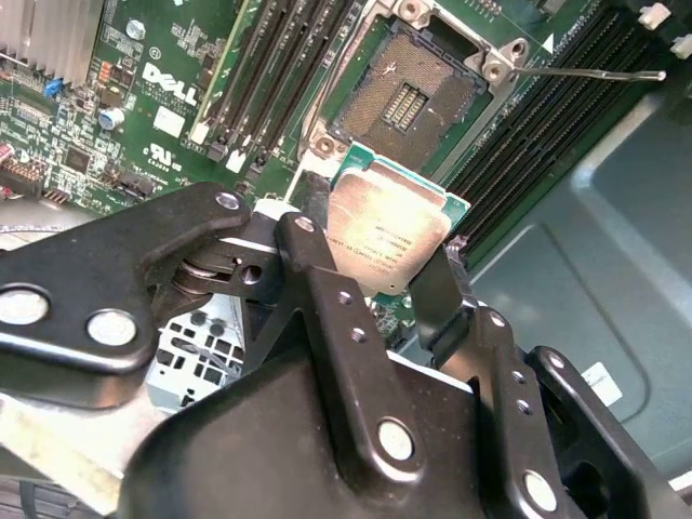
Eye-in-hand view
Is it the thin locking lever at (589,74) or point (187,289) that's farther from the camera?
The thin locking lever at (589,74)
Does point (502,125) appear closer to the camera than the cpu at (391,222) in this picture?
Nope
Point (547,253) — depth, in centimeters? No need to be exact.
~21 cm
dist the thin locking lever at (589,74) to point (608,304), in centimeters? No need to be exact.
~9 cm
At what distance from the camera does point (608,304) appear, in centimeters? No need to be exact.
~17 cm
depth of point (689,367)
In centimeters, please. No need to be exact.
~13 cm
